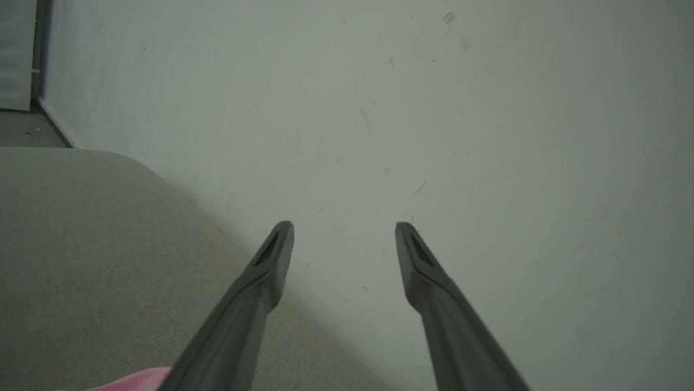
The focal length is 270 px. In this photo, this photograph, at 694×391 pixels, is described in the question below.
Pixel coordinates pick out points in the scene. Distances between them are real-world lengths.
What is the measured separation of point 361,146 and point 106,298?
0.394 meters

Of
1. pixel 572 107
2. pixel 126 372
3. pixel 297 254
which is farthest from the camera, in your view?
pixel 297 254

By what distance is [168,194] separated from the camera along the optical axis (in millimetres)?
511

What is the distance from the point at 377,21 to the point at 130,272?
19.71 inches

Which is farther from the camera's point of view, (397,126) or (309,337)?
(397,126)

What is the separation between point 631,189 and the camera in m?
0.305

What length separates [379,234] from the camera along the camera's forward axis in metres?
0.474

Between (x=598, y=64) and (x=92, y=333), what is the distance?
2.046 feet

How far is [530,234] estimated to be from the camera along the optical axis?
0.363 meters

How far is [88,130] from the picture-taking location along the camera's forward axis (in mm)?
1018

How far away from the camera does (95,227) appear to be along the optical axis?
35.3 cm

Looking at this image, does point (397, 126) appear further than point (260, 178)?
No

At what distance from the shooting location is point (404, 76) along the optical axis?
418 mm

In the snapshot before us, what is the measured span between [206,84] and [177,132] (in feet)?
0.589

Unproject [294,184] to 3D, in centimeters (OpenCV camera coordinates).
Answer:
(-10.5, -1.9, 55.3)

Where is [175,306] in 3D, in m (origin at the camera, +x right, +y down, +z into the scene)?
(-0.201, 0.134, 0.313)

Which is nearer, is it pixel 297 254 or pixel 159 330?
pixel 159 330

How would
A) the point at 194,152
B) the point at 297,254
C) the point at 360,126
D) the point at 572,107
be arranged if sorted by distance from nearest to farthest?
1. the point at 572,107
2. the point at 360,126
3. the point at 297,254
4. the point at 194,152

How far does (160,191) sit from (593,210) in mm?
686

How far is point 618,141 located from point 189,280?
1.862ft

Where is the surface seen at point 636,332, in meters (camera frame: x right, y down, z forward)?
(0.372, 0.176, 0.317)

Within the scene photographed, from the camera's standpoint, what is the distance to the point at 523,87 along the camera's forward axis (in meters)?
0.345

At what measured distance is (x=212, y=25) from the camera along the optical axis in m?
0.610
